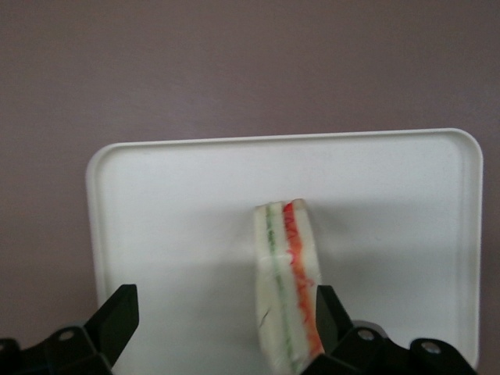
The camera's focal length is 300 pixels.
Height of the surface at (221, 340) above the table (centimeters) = 0.0
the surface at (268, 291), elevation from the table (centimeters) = 7.0
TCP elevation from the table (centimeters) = 13.8
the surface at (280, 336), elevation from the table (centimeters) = 8.6
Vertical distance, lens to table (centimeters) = 29.7
